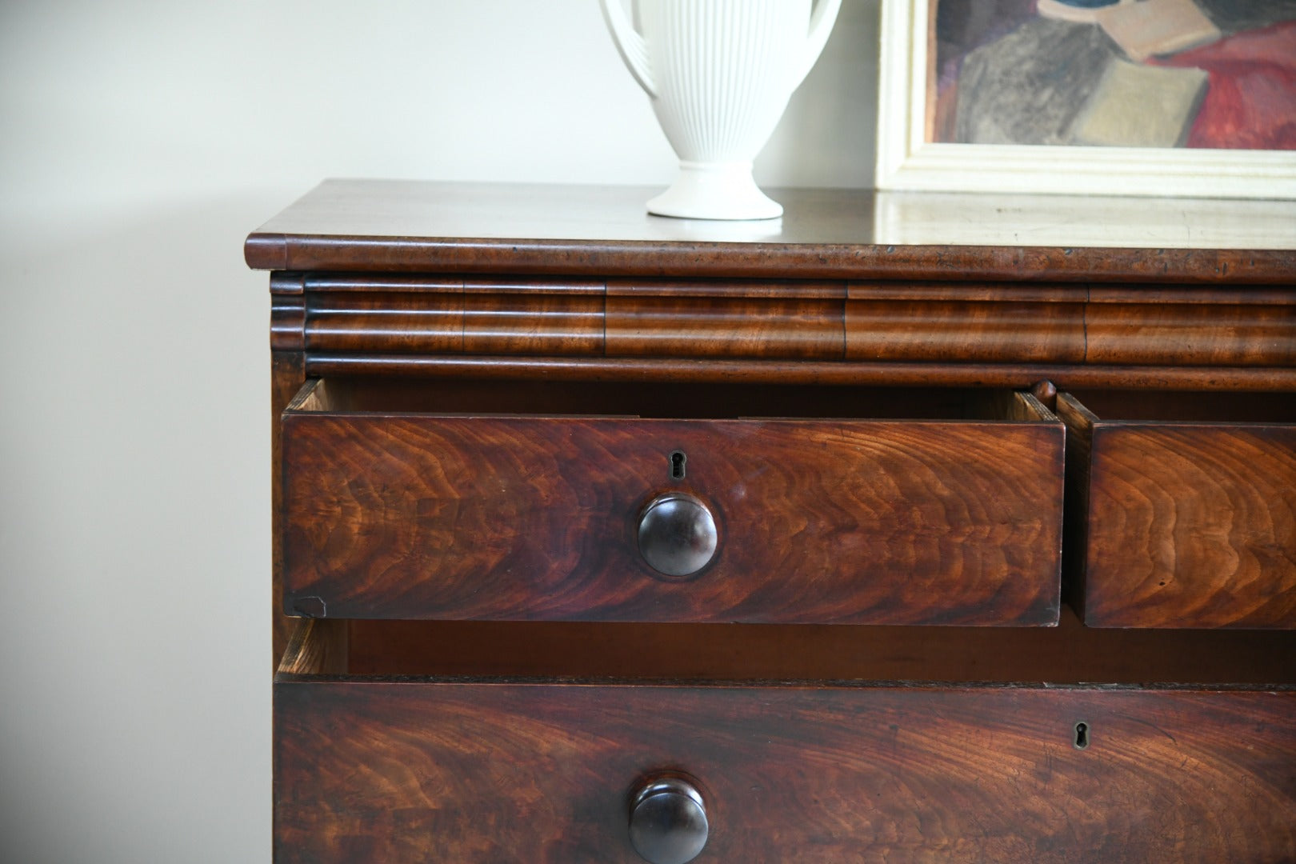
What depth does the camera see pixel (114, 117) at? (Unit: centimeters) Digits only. 164.4
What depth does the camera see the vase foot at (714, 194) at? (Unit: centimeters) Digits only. 130.5
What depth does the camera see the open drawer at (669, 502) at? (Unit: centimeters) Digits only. 106.3
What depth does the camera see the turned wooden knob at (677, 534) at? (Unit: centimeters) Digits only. 106.0
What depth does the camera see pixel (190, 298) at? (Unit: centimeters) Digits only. 169.0
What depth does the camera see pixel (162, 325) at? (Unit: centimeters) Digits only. 169.6
